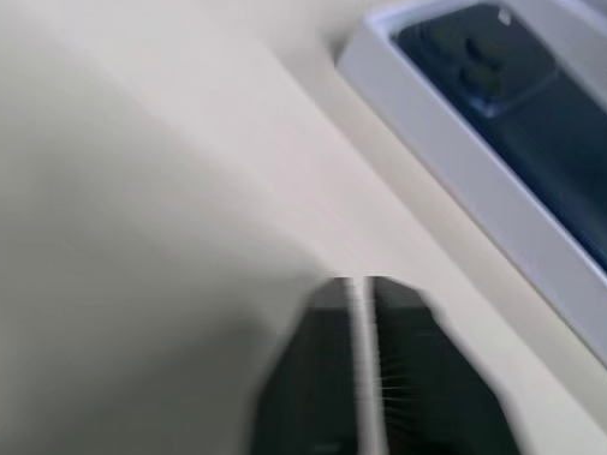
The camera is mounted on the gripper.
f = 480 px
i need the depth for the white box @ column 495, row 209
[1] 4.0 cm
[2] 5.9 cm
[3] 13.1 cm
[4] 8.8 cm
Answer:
3
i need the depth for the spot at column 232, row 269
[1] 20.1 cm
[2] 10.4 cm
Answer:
2
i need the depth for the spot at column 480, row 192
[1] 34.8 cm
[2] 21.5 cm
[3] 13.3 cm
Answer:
3
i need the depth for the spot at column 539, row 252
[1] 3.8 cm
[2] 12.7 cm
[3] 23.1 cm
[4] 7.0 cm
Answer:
2
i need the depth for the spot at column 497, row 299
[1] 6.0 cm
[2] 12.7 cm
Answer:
2
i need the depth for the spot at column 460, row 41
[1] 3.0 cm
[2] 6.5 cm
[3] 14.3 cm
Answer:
3
